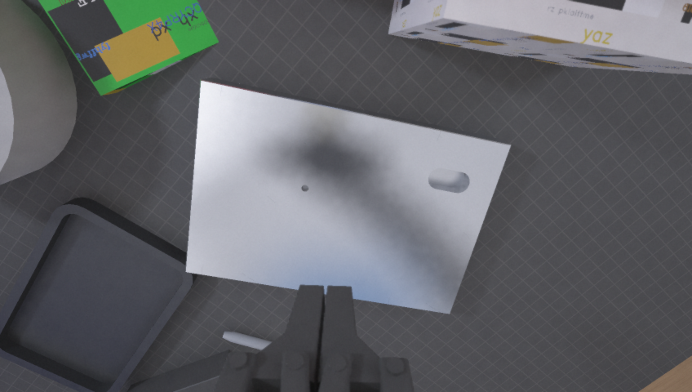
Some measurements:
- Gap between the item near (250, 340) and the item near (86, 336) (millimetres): 38
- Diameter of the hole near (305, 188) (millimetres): 4
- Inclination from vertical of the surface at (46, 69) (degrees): 0
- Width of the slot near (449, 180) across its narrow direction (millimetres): 13
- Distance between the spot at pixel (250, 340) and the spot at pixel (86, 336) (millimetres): 117
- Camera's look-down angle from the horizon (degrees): 69
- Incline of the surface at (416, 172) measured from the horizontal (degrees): 0
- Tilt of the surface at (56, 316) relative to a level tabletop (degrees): 0
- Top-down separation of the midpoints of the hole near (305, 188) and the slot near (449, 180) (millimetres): 85
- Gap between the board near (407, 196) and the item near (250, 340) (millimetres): 54
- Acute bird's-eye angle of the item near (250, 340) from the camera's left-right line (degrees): 20
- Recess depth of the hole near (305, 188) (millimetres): 4
